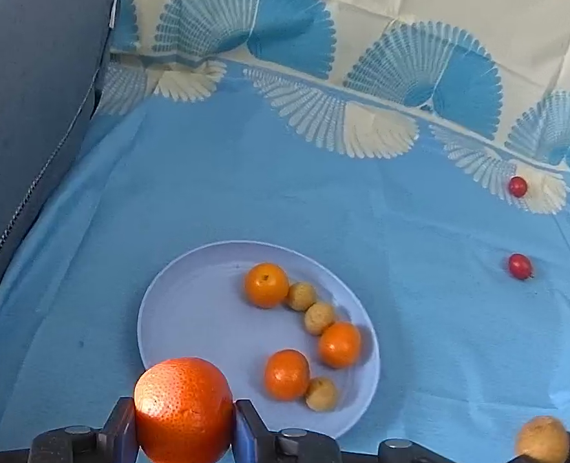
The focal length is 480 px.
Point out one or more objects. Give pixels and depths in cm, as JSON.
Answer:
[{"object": "plate", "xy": [195, 302], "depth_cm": 38.6}]

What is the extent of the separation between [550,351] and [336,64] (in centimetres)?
47.8

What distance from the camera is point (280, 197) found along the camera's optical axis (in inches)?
20.60

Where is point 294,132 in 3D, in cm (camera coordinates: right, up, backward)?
(1.4, 12.7, -60.7)

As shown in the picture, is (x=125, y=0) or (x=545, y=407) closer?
(x=545, y=407)

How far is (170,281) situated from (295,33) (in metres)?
0.436

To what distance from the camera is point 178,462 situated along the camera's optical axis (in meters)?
0.118

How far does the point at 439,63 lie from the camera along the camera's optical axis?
68.8 cm

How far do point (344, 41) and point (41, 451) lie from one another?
26.77 inches

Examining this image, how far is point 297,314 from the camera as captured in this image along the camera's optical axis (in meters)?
0.410

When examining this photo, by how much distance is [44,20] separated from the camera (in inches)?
17.27

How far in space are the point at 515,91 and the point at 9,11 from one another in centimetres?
72.8

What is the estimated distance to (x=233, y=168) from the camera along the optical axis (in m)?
0.533

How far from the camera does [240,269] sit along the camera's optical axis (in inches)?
16.60

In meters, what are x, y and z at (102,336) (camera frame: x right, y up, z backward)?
(-0.141, -0.081, -0.349)

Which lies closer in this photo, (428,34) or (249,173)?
(249,173)

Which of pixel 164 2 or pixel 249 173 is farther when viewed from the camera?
pixel 164 2

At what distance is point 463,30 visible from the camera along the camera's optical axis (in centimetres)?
65.9
